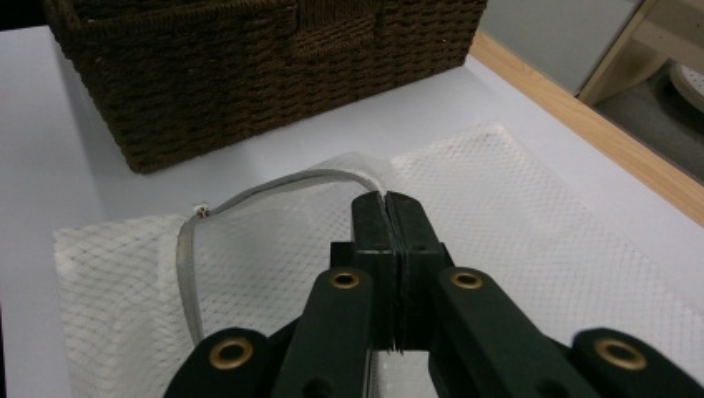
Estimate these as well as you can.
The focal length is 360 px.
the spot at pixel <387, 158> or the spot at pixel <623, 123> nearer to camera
The spot at pixel <387, 158>, I think.
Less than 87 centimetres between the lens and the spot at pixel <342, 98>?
Yes.
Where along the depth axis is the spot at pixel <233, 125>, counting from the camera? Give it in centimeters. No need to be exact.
31 centimetres or so.
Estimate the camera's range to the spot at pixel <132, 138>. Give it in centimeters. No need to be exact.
Roughly 26 centimetres from the viewpoint.
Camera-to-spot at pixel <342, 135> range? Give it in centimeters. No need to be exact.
The camera is 34 centimetres from the spot at pixel <342, 135>.
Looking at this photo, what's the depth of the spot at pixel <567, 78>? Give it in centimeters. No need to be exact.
Around 133 centimetres.
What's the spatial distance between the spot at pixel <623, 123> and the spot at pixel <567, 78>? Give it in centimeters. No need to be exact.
That's roughly 29 centimetres.
